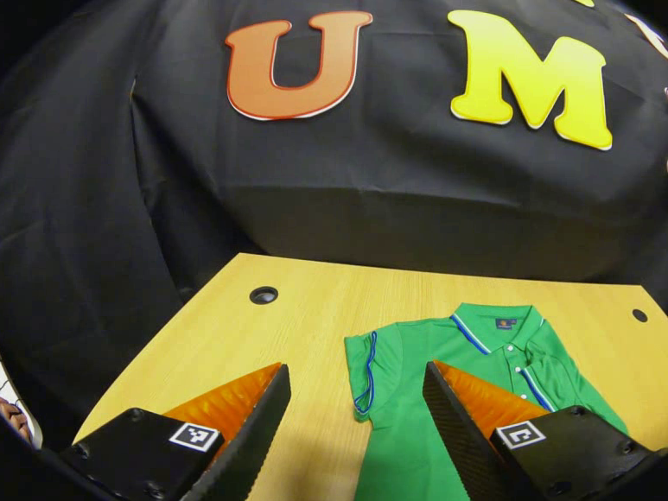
Input: Estimate depth: the wooden table @ (x=295, y=323).
Output: It's about 40.0 centimetres away.
Input: What depth would a depth sensor at the camera report for the spot at pixel (x=302, y=124)?
Output: Its depth is about 44.2 centimetres.
Input: Do you think the spot at pixel (x=295, y=76) or the spot at pixel (x=527, y=102) is closer to the camera?
Output: The spot at pixel (x=527, y=102) is in front.
